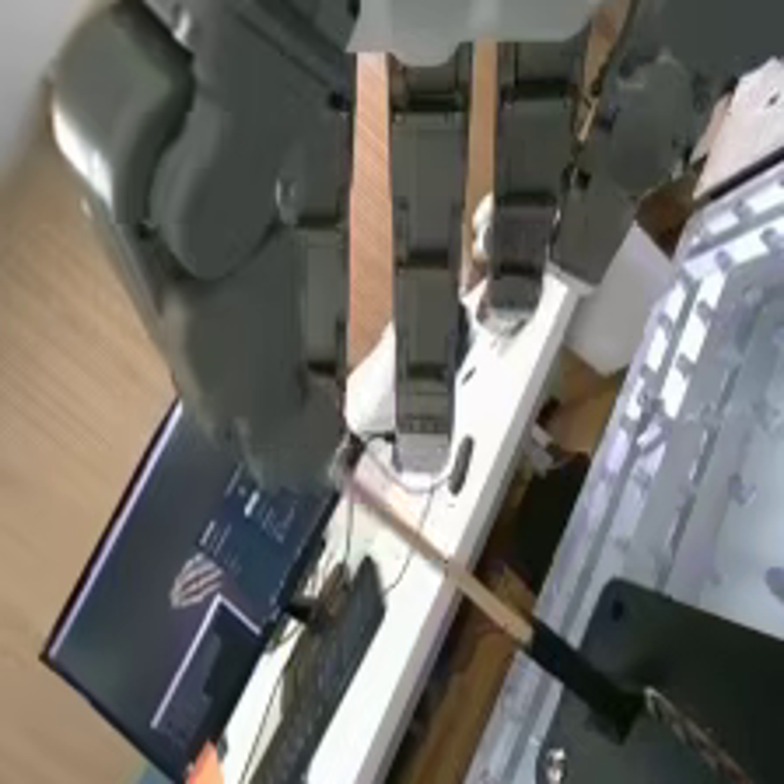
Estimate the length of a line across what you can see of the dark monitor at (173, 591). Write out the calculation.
Physical span: about 33.2 cm
Opposite edges: (95, 550), (268, 641)
Apparent span = sqrt((268 - 95)^2 + (641 - 550)^2) = 195 px
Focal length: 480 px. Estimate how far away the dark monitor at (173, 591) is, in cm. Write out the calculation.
Distance = focal length * physical span / apparent span = 480 * 33.2 / 195 = 81.7 cm
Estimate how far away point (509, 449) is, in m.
0.571
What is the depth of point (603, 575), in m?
0.223
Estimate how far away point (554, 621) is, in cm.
23.5
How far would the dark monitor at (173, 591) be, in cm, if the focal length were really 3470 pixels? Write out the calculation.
Distance = focal length * physical span / apparent span = 3470 * 33.2 / 195 = 590.8 cm
